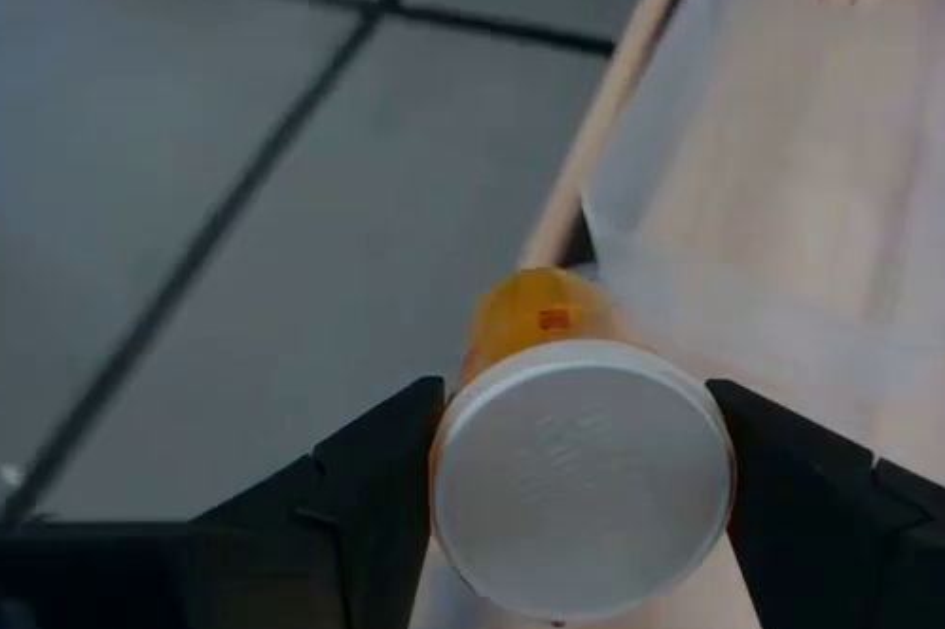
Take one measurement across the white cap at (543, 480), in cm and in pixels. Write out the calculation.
Real size ≈ 4.0 cm
Opposite edges: (434, 480), (731, 480)
Apparent size = 731 - 434 = 297 px
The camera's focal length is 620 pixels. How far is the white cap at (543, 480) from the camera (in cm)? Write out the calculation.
Depth = focal length · real size / apparent size = 620 · 4.0 / 297 = 8.4 cm
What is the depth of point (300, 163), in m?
1.49
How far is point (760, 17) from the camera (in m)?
0.36
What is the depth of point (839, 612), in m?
0.07
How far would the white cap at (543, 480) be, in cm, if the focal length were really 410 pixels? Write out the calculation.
Depth = focal length · real size / apparent size = 410 · 4.0 / 297 = 5.5 cm
